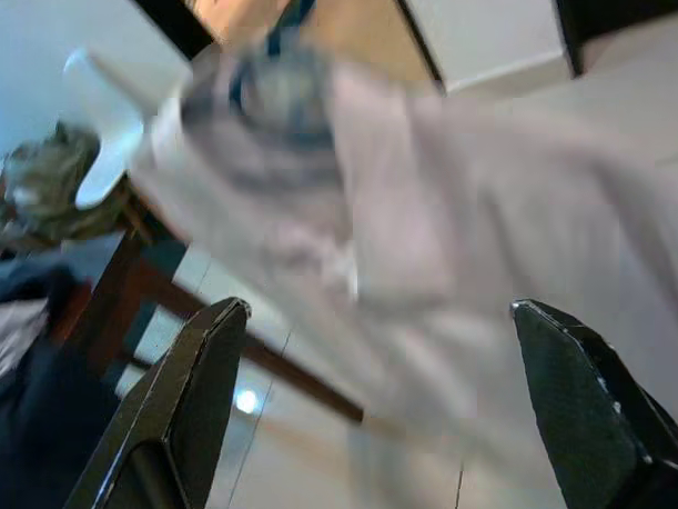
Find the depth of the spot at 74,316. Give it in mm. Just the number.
555

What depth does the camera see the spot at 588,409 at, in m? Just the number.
0.078

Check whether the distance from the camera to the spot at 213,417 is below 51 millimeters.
no

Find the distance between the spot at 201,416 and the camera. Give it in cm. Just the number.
7.8

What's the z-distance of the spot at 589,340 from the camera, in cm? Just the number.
8.3

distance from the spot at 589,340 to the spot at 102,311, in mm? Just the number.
611

